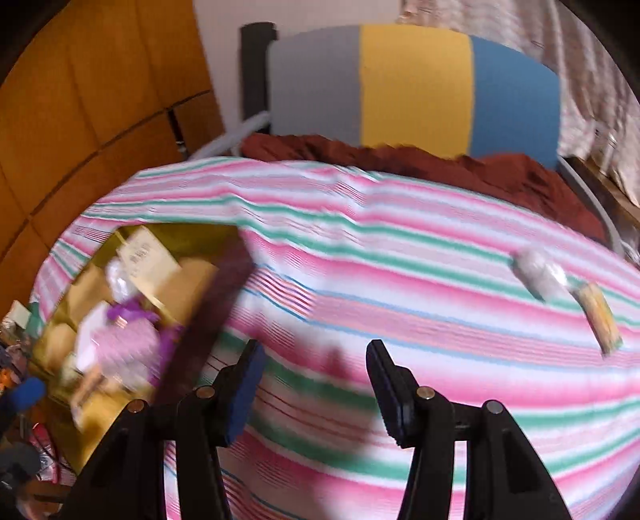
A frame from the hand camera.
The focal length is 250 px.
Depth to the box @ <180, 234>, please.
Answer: 25.6 cm
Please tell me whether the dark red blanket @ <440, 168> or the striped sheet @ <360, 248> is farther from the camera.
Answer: The dark red blanket
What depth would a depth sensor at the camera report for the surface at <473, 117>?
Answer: 54.0 cm
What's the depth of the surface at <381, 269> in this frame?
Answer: 23.0 cm
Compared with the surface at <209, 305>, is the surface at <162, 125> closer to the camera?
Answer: No
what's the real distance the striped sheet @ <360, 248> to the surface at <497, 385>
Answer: 18.8 cm
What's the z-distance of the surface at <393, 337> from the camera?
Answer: 18.5 cm
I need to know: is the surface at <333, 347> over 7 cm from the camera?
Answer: Yes
